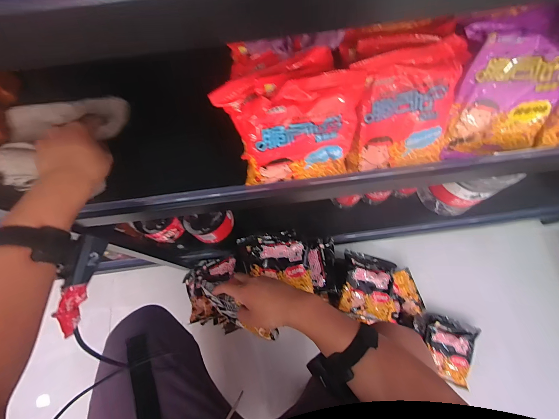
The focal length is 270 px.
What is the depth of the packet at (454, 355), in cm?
78.7
